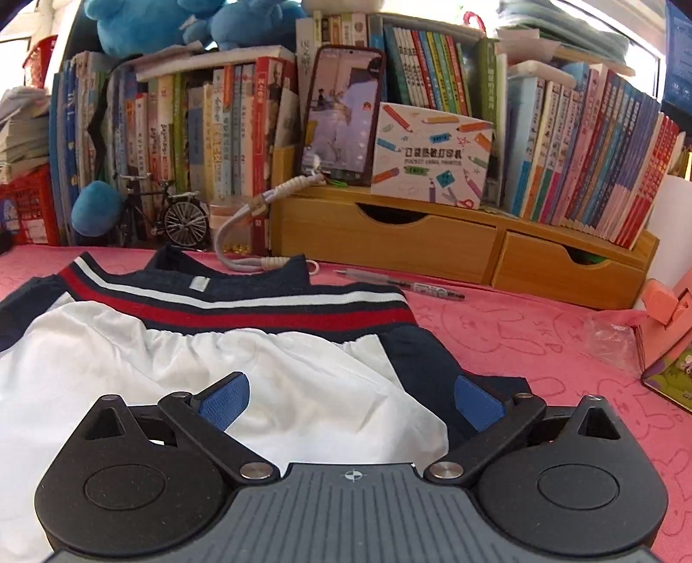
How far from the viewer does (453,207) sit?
31.4cm

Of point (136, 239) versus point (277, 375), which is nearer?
point (277, 375)

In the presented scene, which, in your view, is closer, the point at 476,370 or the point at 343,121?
the point at 476,370

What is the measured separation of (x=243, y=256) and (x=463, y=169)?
255 millimetres

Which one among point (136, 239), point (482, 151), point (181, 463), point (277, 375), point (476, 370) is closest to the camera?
point (181, 463)

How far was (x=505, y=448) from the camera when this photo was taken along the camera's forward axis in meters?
0.064

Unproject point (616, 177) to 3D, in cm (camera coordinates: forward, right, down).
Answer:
(29.7, 34.5, -15.9)

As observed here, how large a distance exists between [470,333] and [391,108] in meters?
0.224

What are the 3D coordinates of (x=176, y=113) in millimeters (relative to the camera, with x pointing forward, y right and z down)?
(313, -222, -232)

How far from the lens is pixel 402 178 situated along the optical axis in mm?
303

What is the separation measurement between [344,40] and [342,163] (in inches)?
6.16

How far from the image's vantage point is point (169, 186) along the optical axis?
35.0 centimetres

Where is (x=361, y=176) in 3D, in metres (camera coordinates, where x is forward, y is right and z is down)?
(0.339, 0.009, -0.134)

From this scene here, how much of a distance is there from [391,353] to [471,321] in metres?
0.154

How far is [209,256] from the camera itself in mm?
348

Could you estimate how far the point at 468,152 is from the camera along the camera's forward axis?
28.4 cm

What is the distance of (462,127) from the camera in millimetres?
272

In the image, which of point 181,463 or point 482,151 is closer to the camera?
point 181,463

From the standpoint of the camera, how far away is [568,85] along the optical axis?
0.240 metres

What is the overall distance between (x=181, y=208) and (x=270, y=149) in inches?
5.67

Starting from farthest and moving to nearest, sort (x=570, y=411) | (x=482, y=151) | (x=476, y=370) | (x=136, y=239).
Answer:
(x=136, y=239) → (x=482, y=151) → (x=476, y=370) → (x=570, y=411)

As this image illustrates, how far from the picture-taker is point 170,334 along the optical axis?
18.3cm

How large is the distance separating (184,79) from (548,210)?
1.540 feet
